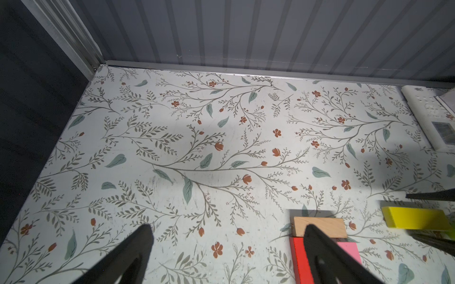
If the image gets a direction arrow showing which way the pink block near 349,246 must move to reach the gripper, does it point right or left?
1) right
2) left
2) left
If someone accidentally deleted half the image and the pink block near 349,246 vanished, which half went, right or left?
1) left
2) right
2) right
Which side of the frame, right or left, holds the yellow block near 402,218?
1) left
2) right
2) right
